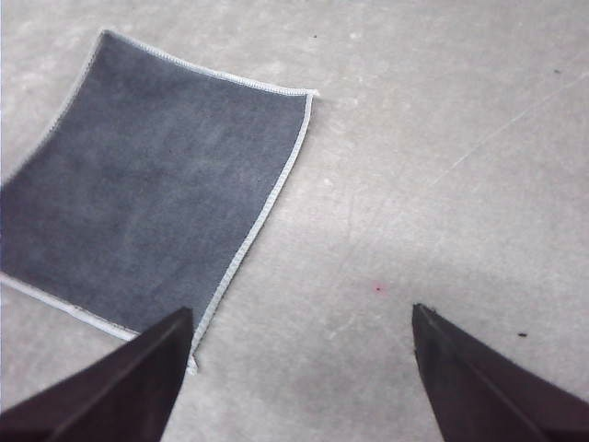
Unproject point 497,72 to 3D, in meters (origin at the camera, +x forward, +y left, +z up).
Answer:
(0.377, -0.175, 0.133)

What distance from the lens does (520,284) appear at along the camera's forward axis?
0.905 ft

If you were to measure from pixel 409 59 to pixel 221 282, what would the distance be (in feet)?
0.895

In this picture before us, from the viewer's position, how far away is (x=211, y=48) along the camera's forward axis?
43.6 centimetres

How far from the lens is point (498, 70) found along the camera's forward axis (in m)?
0.378

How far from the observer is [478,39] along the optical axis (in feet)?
1.319

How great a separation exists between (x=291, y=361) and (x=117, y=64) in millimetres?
354

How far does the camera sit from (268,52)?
42.3cm

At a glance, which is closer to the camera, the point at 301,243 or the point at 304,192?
the point at 301,243

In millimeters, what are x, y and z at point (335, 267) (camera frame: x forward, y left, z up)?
(295, -23, -34)

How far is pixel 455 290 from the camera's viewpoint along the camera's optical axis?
27.8 centimetres

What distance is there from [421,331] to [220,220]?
231 mm

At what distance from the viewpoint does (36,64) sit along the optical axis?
17.74 inches

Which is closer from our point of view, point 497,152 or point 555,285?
point 555,285

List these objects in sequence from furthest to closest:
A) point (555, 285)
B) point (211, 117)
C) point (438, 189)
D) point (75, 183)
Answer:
1. point (211, 117)
2. point (75, 183)
3. point (438, 189)
4. point (555, 285)

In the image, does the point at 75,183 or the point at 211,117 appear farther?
the point at 211,117

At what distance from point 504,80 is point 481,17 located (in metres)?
0.091

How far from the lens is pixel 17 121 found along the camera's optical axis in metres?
0.406

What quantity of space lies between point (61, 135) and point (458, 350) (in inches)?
15.93

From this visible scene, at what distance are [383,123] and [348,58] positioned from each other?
0.092m

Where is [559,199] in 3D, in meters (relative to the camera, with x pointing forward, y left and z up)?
(0.305, -0.187, 0.015)

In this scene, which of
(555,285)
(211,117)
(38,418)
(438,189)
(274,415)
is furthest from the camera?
(211,117)

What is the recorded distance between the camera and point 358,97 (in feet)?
1.241
